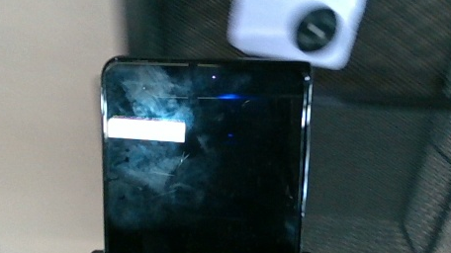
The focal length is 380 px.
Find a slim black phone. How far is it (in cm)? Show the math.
Pixel: (206, 137)
Edge pixels: (105, 210), (303, 210)
Size in the image = 303 - 105 = 198 px
Physical size ≈ 6.9 cm
Depth = focal length × physical size / size in the image = 380 × 6.9 / 198 = 13.2 cm
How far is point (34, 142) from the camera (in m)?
0.385
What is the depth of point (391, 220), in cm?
39.3
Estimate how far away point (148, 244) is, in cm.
13.5
